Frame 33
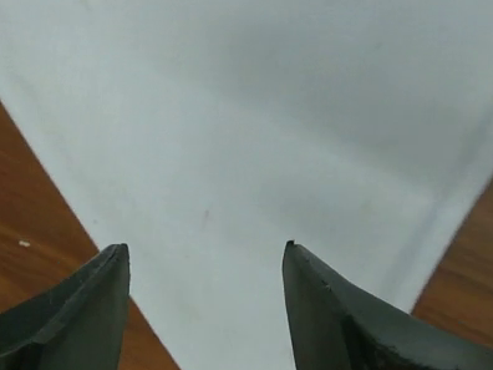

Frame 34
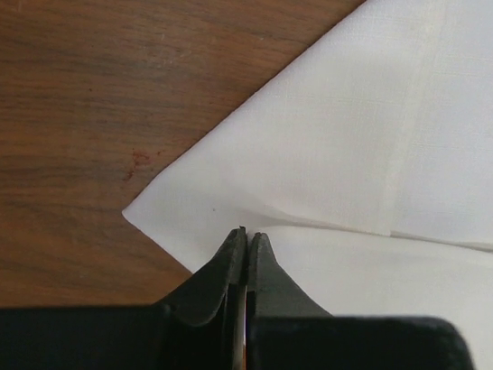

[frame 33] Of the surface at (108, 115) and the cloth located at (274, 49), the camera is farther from the surface at (108, 115).
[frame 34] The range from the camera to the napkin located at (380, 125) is 0.178 m.
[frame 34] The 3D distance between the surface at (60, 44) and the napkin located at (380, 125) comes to 0.162 m.
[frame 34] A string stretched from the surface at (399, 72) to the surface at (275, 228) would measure 0.104 m.
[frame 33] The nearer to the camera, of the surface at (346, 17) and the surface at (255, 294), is the surface at (346, 17).
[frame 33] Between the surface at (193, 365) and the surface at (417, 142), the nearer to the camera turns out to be the surface at (417, 142).
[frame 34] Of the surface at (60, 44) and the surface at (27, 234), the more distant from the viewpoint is the surface at (27, 234).
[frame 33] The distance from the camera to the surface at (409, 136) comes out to 0.188 m.
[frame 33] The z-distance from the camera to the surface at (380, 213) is 0.206 m.
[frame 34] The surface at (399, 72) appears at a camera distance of 0.170 m.
